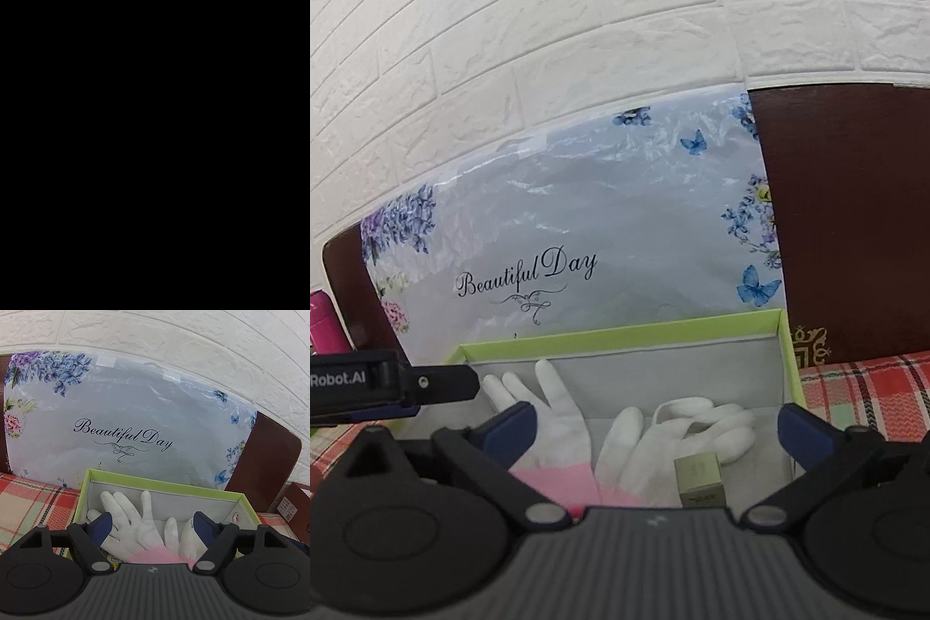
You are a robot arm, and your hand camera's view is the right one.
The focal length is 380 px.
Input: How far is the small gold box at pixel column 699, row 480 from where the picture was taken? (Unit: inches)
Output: ~6.6 in
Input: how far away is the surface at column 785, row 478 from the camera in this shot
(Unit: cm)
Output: ~21.3 cm
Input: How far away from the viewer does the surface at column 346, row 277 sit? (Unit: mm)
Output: ~469 mm
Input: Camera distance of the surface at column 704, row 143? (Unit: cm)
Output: ~26.6 cm
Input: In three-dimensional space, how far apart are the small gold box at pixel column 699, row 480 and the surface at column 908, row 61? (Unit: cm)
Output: ~35.9 cm
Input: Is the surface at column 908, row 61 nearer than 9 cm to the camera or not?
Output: No
